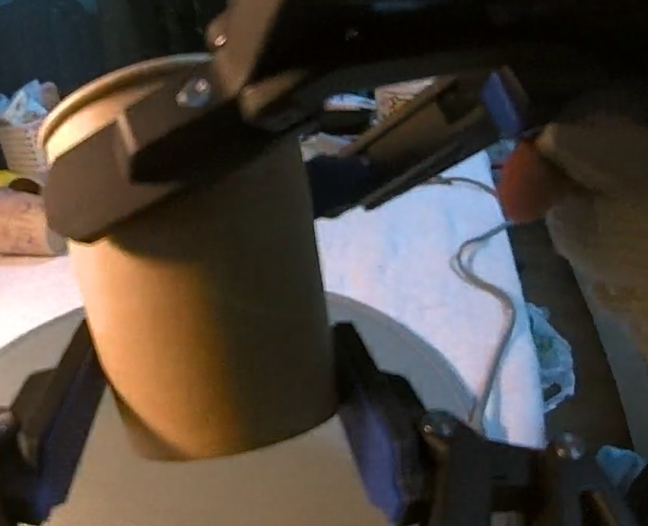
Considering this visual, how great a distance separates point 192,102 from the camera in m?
0.065

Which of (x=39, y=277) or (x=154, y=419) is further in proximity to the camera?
(x=39, y=277)

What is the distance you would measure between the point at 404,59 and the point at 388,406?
0.064 meters

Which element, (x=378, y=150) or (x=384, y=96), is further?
(x=384, y=96)

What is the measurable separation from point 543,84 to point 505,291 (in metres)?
0.245

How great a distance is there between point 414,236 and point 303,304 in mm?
307

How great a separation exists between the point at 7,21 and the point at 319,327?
2.838 ft

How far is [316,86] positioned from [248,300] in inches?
1.71

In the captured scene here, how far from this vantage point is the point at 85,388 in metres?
0.089

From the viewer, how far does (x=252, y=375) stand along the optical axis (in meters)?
0.089

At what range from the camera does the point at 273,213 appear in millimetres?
91

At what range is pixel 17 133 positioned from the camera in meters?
0.459

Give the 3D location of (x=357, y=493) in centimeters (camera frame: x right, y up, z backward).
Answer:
(1.9, -10.0, -18.6)

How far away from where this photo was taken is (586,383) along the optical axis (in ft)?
3.360

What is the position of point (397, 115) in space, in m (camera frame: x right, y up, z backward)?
(0.025, 0.046, -0.143)

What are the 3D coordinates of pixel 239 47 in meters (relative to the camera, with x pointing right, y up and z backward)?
(-0.011, 0.030, -0.060)

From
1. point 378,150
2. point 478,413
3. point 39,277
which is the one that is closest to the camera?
point 378,150

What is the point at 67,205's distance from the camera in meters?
0.074

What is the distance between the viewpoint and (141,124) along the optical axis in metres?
0.066

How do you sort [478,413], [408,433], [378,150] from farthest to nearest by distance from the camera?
[478,413] → [378,150] → [408,433]

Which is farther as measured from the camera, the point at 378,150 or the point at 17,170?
the point at 17,170

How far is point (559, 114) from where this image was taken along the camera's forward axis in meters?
0.091

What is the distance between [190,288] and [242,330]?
0.042ft
